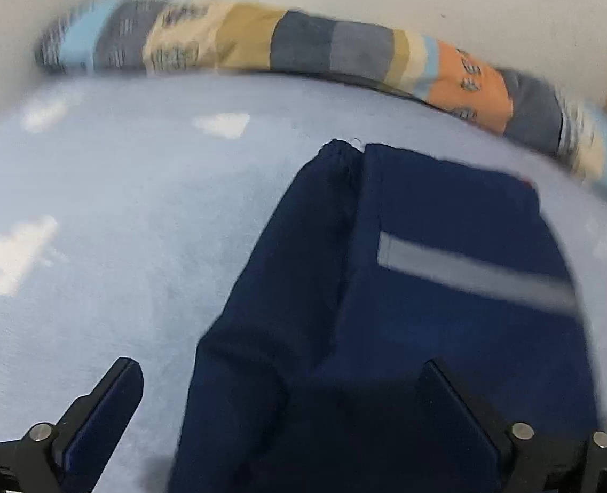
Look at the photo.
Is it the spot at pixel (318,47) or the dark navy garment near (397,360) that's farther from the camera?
The spot at pixel (318,47)
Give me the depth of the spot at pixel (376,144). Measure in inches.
10.6 inches
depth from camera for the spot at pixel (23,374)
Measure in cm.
14.5 centimeters
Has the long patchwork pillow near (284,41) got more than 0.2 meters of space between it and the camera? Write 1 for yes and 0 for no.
1
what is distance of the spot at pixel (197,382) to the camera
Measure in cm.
12.8 centimeters
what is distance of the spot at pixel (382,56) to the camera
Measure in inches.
21.2 inches
